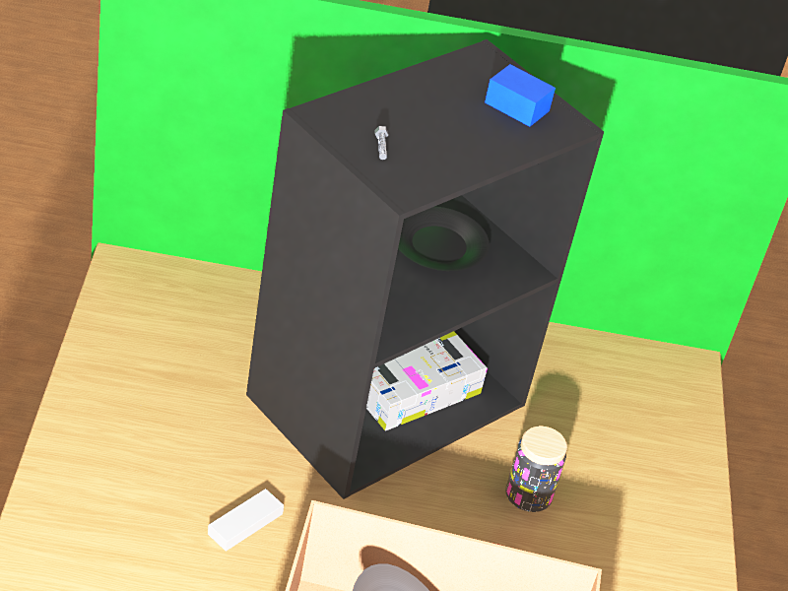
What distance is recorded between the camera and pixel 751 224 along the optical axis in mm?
2680

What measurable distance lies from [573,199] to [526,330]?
279 mm

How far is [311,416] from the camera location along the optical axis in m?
2.487

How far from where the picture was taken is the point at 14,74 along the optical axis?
4.577 metres

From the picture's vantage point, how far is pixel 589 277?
9.136 feet

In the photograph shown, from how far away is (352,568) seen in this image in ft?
7.667

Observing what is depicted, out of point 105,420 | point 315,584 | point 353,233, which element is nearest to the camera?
point 353,233

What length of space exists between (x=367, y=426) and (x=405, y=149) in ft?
1.783

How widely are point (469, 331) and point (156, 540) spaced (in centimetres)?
64.3

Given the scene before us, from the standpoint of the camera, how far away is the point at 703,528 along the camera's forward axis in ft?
8.409

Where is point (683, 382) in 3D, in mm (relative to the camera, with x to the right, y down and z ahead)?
(481, 145, 2796)

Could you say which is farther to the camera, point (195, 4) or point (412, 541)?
point (195, 4)

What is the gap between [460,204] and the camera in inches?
102.55

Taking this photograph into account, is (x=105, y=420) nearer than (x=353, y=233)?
No

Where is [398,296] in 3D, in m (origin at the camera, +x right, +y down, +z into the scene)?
(0.006, 0.002, 2.426)

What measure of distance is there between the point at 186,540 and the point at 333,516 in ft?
0.832

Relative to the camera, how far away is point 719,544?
2544mm
